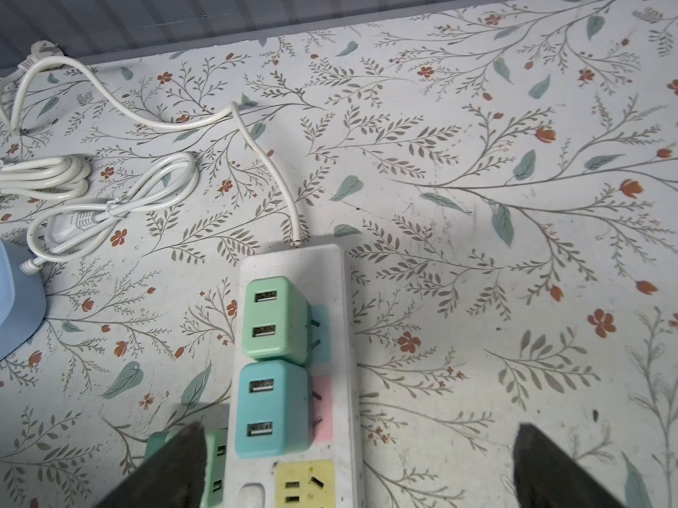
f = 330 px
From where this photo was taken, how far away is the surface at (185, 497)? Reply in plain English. Seen from the camera, the surface at (185, 497) lies at a depth of 87 mm.
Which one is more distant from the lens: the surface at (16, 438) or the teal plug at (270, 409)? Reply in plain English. As for the surface at (16, 438) and the teal plug at (270, 409), the farther away is the surface at (16, 438).
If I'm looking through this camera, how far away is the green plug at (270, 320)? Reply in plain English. Looking through the camera, the green plug at (270, 320) is about 178 mm away.
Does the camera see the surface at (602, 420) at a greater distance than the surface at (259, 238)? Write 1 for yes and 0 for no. 0
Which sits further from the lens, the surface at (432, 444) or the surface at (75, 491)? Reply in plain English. Depth comparison of the surface at (75, 491) and the surface at (432, 444): the farther is the surface at (75, 491).
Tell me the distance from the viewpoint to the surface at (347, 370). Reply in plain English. The surface at (347, 370) appears at a camera distance of 206 mm.
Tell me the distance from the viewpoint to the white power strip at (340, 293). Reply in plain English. Along the camera's viewing axis, the white power strip at (340, 293) is 225 mm out.
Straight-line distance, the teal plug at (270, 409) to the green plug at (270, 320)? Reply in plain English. The distance from the teal plug at (270, 409) to the green plug at (270, 320) is 40 mm.
